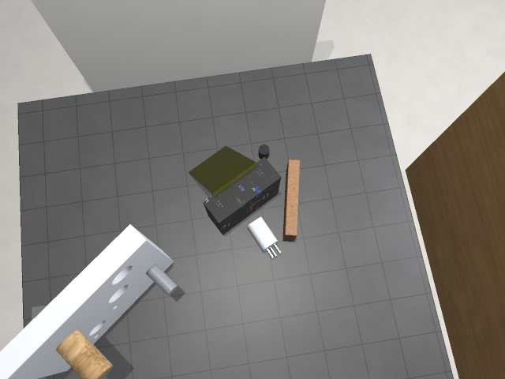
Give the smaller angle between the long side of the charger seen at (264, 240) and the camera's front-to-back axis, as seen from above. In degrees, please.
roughly 34°
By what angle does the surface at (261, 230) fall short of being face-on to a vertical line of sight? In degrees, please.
roughly 0°
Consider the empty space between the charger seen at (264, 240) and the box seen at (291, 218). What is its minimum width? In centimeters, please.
roughly 1.0 cm
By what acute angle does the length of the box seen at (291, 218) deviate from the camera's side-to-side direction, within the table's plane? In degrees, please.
roughly 86°
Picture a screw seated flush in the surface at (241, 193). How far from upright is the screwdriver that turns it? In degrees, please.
roughly 0°
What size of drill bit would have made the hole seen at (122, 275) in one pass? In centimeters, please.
roughly 3.0 cm
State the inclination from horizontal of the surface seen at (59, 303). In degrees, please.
roughly 0°
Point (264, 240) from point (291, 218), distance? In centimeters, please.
roughly 5.2 cm
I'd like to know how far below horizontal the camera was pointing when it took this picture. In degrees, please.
roughly 74°
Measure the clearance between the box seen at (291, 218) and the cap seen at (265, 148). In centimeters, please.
roughly 3.5 cm
